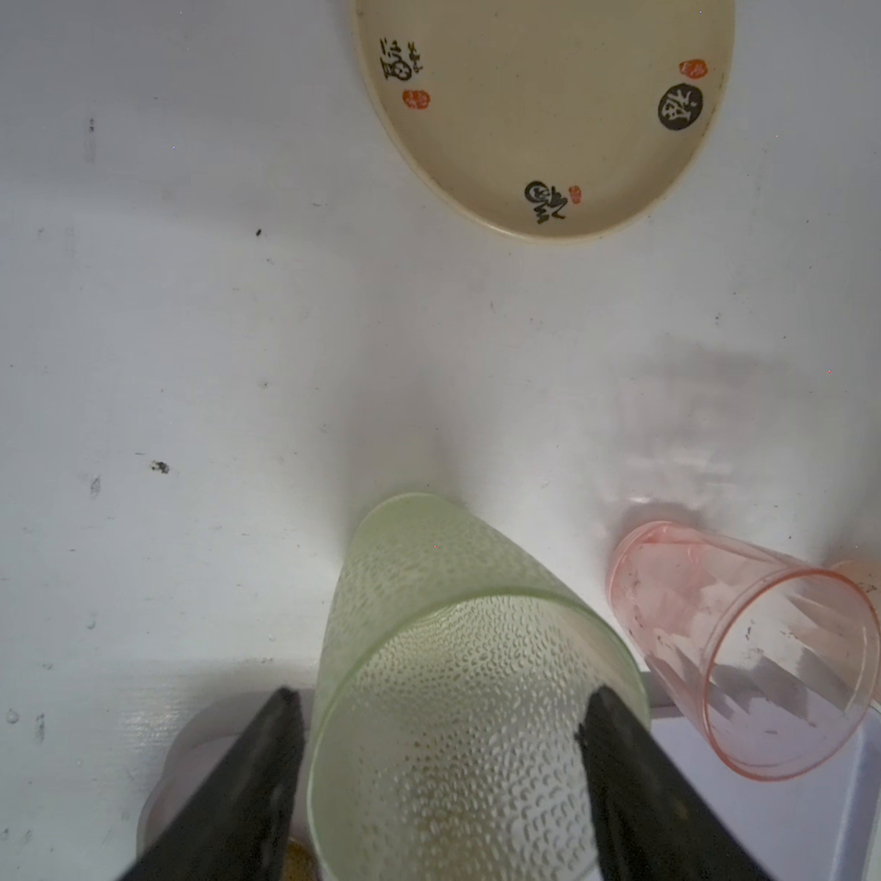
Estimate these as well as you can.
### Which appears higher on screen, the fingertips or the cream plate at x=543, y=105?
the cream plate at x=543, y=105

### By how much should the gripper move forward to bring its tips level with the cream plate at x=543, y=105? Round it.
roughly 17 centimeters

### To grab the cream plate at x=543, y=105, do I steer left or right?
right

